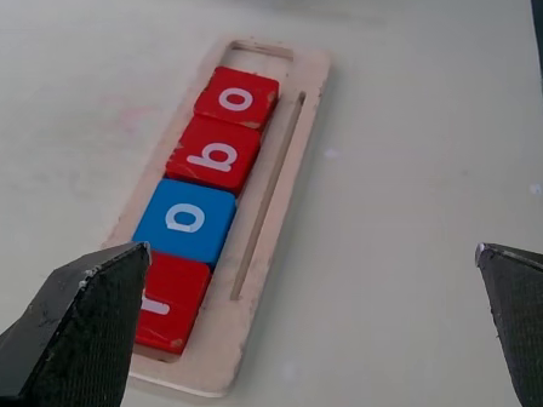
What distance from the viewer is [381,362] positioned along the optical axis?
0.158m

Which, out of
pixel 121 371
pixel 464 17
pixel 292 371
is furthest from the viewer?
pixel 464 17

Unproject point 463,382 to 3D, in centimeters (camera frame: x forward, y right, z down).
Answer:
(15.4, 6.3, 5.9)

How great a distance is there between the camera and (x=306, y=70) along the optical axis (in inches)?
9.19

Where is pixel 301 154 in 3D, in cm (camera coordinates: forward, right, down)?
(20.3, 1.2, -2.0)

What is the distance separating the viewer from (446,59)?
246 mm

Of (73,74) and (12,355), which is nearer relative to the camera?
(12,355)

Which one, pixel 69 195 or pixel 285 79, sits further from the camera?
pixel 285 79

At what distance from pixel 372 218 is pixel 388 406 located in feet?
0.235

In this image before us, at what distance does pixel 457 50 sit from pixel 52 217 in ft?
0.690

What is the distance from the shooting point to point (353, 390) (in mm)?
153

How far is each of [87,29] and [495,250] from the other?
22.9cm

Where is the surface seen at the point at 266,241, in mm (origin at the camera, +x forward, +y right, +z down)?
(177, -2, 14)

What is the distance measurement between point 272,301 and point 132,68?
0.449 ft

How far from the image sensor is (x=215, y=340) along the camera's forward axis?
0.156 meters

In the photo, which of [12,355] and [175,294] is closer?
[12,355]

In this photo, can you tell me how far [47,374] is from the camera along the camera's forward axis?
2.38 inches

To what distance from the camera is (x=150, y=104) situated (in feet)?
0.728

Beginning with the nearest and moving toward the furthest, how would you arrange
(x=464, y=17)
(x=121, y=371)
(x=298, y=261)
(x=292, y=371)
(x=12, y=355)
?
(x=12, y=355) → (x=121, y=371) → (x=292, y=371) → (x=298, y=261) → (x=464, y=17)

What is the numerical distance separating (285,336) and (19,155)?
0.444 feet

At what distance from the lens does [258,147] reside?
201mm

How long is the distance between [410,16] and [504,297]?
0.214 m

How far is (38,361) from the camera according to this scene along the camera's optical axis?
0.196 ft
